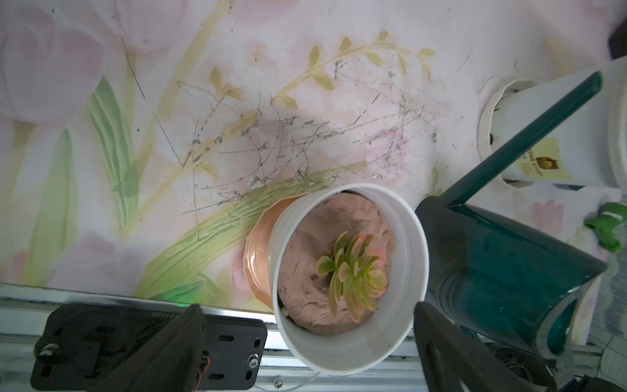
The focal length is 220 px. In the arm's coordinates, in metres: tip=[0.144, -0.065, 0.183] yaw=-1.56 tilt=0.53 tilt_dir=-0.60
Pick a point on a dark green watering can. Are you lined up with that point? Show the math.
Dark green watering can: at (510, 279)
Where the gripper would land: (262, 232)
Error right in the picture ≈ 0.237 m
Error up in the picture ≈ -0.041 m
Picture right, in the arm's axes = (cos(yaw), sin(yaw)) = (cos(-1.56), sin(-1.56)) = (0.011, -1.000)
Picture up, in the arm's axes = (-sin(yaw), cos(yaw)) = (1.000, 0.011)
Move = error right × picture right + error up × picture up = 0.237 × (0.011, -1.000) + (-0.041) × (1.000, 0.011) = (-0.038, -0.237) m
Goal = tip + move = (0.144, -0.065) + (-0.038, -0.237) = (0.106, -0.302) m
Distance to move = √((-0.038)² + (-0.237)²) = 0.240 m
Lined up (within 0.02 m)? 0.240 ≥ 0.02, so no
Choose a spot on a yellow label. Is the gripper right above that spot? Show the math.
Yellow label: at (540, 164)
Where the gripper would land: (262, 232)
Error right in the picture ≈ 0.363 m
Error up in the picture ≈ 0.075 m
Picture right, in the arm's axes = (cos(yaw), sin(yaw)) = (cos(-1.56), sin(-1.56)) = (0.011, -1.000)
Picture up, in the arm's axes = (-sin(yaw), cos(yaw)) = (1.000, 0.011)
Move = error right × picture right + error up × picture up = 0.363 × (0.011, -1.000) + 0.075 × (1.000, 0.011) = (0.079, -0.362) m
Goal = tip + move = (0.144, -0.065) + (0.079, -0.362) = (0.223, -0.427) m
Distance to move = √(0.079² + (-0.362)²) = 0.371 m
Lined up (within 0.02 m)? 0.371 ≥ 0.02, so no
